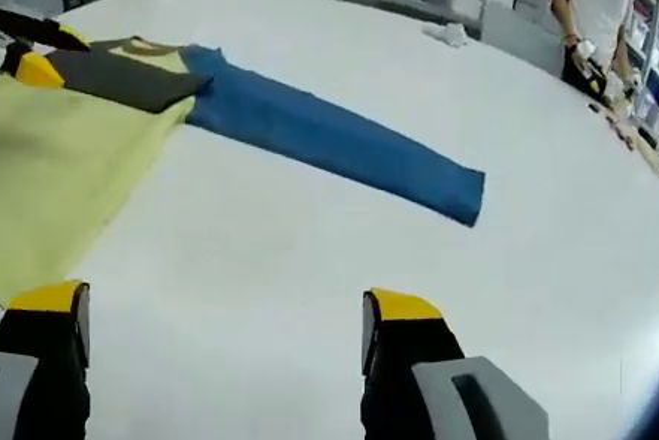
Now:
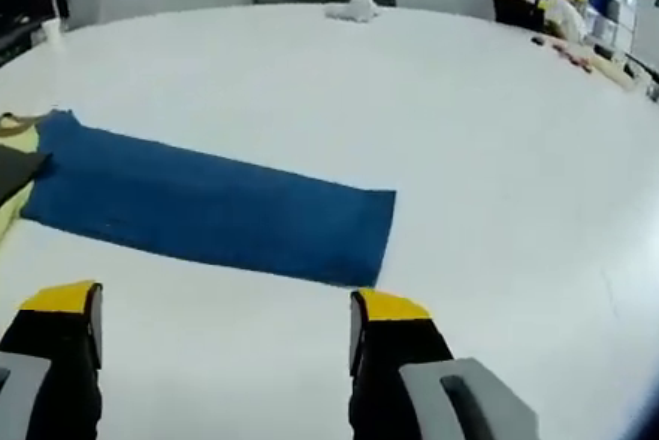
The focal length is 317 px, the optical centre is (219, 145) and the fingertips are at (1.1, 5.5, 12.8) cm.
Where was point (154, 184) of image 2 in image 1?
[314, 122]
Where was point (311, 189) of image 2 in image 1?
[425, 154]
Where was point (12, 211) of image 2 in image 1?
[177, 116]
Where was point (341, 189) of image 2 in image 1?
[446, 161]
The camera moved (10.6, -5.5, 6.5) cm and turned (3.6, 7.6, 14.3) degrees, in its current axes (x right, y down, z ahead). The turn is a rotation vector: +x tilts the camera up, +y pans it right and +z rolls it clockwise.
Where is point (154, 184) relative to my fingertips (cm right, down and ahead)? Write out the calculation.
Match in image 1: (314, 122)
Lens distortion: small
Without the rotation = (314, 122) rotated by (-3.6, -7.6, -14.3) degrees = (264, 125)
Parallax in x = 264 - 154 = 110 px
Pixels from centre = 264 - 219 = 45 px
Depth = (focal length × move right - pixels from centre × move ahead) / parallax = (317 × 10.6 - 45 × 6.5) / 110 = (3360.2 - 292.5) / 110 = 3067.7 / 110 = 27.9 cm
Right of the camera ≈ -5.8 cm
Down from the camera ≈ 3.6 cm
From the fingertips = (right, down, depth) - fingertips = (-5.8, 3.6, 27.9) - (1.1, 5.5, 12.8) = (-6.9, -1.9, 15.1) cm
If I closed now, would that point be between the fingertips? no
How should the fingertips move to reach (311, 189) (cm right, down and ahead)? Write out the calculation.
Match in image 1: (425, 154)
Lens distortion: too large to triangulate
Depth by eye ≈ 24.1 cm
Right of the camera ≈ 7.2 cm
Down from the camera ≈ 3.5 cm
From the fingertips = (right, down, depth) - fingertips = (7.2, 3.5, 24.1) - (1.1, 5.5, 12.8) = (6.1, -2.0, 11.3) cm
If I closed now, would that point be between the fingertips? no
